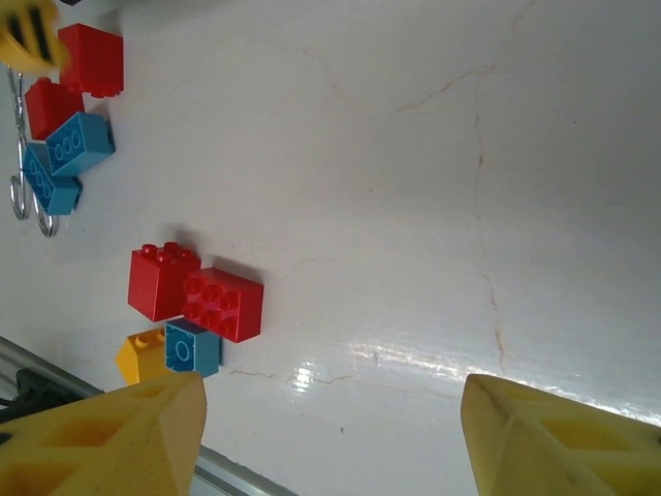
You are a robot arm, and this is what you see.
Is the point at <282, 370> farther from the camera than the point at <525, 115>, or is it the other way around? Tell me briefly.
I'd go with the point at <282, 370>.
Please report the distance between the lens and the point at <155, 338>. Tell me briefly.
About 28.7 centimeters from the camera.
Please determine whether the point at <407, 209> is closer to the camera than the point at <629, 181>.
No.
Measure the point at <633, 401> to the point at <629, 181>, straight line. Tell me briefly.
Roughly 7.7 centimeters in a straight line.
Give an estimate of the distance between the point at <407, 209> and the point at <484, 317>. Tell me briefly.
Close to 5.7 centimeters.
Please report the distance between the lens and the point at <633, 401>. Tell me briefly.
Its depth is about 14.1 centimeters.
